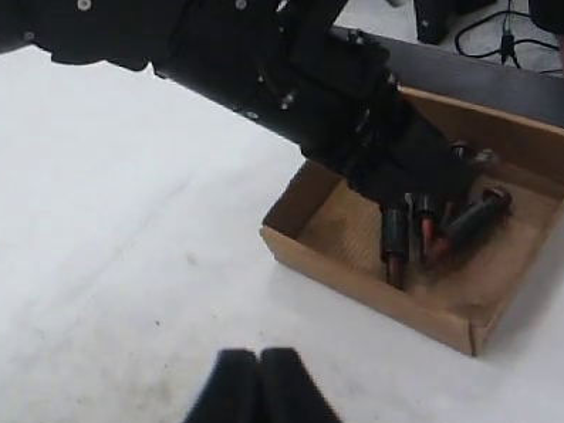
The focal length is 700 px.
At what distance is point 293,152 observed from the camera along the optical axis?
21.61 inches

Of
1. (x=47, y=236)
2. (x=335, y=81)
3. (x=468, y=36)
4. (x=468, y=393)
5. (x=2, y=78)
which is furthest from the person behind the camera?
(x=468, y=36)

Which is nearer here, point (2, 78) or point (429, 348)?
point (429, 348)

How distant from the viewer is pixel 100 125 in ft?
2.07

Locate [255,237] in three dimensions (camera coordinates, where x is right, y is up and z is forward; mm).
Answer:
(-20, -19, 507)

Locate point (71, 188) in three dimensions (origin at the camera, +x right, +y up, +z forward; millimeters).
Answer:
(-179, 20, 587)

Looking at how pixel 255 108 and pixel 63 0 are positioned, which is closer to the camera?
pixel 63 0

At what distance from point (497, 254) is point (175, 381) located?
0.22 m

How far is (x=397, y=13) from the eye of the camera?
5.648 feet

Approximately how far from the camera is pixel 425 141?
387 millimetres

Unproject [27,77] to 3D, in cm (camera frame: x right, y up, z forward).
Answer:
(-26.0, 13.7, 70.5)

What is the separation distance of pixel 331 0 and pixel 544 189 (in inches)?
8.65

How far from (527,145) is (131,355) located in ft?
0.99

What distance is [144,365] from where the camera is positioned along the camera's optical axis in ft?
1.52

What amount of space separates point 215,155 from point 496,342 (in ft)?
0.88

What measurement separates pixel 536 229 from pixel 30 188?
410 millimetres

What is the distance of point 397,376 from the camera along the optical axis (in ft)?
1.37

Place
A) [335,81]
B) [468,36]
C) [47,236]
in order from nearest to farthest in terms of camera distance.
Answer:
[335,81], [47,236], [468,36]

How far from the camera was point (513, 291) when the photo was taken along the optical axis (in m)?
0.40

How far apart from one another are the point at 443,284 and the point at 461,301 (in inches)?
0.62

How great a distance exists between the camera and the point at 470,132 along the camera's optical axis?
494 mm

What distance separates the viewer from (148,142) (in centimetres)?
59.9

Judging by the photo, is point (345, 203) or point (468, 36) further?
point (468, 36)
